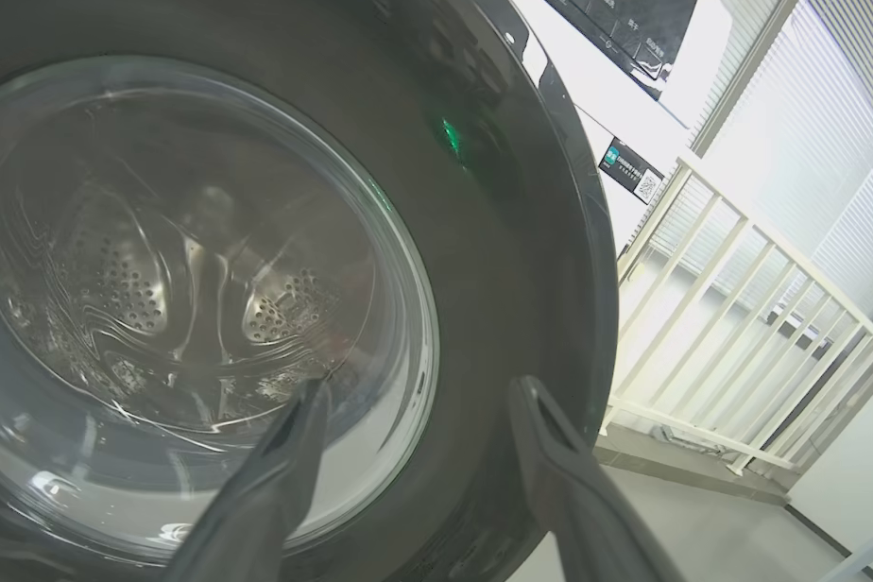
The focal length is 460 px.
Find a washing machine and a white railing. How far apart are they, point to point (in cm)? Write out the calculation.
Washing machine: pixel (50, 181), depth ≈ 27.2 cm
White railing: pixel (726, 382), depth ≈ 220.2 cm
Offset across the image ≈ 171.4 cm
Depth offset = 220.2 - 27.2 = 193.0 cm
Straight-line distance = sqrt(offset across the image^2 + depth offset^2) = sqrt(171.4^2 + 193.0^2) = 258.1 cm
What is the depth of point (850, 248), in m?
2.129
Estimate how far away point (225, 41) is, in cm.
22.1
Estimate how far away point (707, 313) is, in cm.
194.6
